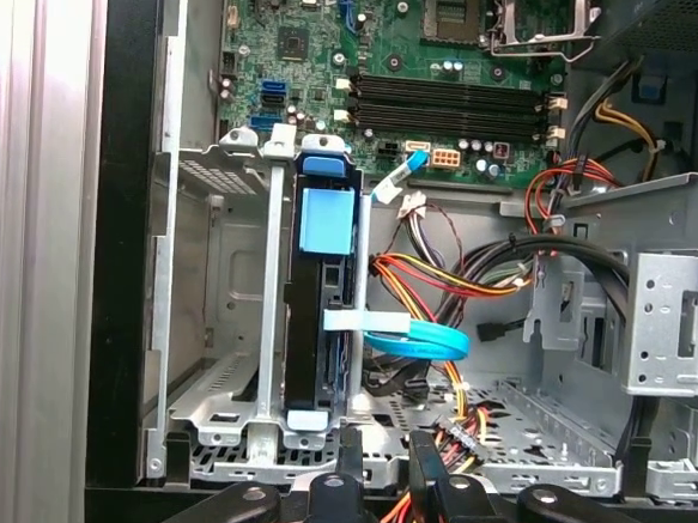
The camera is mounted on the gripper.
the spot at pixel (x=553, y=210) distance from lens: 13 in
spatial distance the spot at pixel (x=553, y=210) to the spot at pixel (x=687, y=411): 6 in
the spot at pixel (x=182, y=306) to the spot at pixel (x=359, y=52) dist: 8 in
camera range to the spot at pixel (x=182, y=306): 11 in
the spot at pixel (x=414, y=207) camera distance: 13 in
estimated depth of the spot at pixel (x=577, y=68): 14 in
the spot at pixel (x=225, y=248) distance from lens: 14 in
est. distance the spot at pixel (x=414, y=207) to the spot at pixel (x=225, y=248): 6 in
